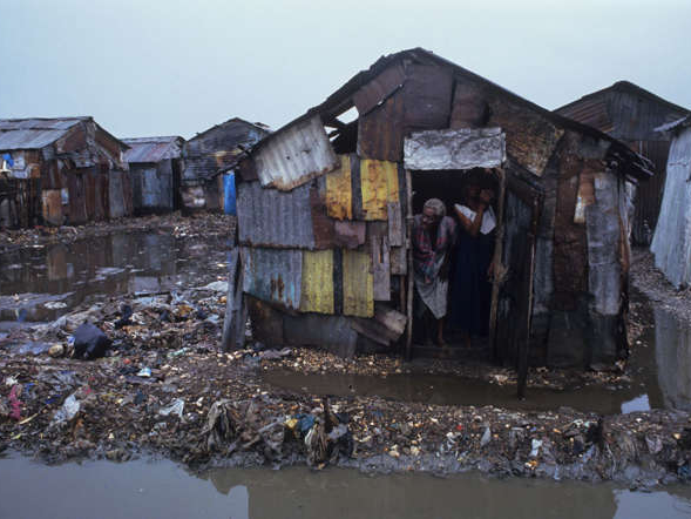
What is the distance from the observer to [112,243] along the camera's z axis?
16134 mm

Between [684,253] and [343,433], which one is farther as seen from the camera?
[684,253]

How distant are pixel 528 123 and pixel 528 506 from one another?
3.63 meters

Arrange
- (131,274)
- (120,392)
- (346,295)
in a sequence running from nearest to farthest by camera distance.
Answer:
(120,392) < (346,295) < (131,274)

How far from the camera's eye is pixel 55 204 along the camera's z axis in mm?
18602

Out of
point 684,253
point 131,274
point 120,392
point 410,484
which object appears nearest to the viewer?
point 410,484

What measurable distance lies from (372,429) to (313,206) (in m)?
2.67

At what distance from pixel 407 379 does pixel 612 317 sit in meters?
2.33

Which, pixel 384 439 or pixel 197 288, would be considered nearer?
pixel 384 439

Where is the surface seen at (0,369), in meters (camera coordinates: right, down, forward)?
(-3.75, 1.19, 5.33)

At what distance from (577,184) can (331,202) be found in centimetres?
266

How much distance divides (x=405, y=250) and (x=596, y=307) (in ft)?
7.06

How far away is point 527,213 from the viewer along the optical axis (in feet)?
17.6

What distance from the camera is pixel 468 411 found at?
15.2 feet

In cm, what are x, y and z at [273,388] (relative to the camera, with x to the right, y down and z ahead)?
(-76, 136, 526)

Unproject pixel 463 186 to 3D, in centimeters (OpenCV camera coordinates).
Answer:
(171, -106, 725)

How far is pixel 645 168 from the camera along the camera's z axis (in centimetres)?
526

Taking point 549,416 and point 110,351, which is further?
point 110,351

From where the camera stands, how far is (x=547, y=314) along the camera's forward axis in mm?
5571

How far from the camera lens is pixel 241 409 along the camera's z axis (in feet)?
15.0

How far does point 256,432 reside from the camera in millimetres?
4307

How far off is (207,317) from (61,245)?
1040 centimetres

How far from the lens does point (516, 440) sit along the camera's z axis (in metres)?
4.20
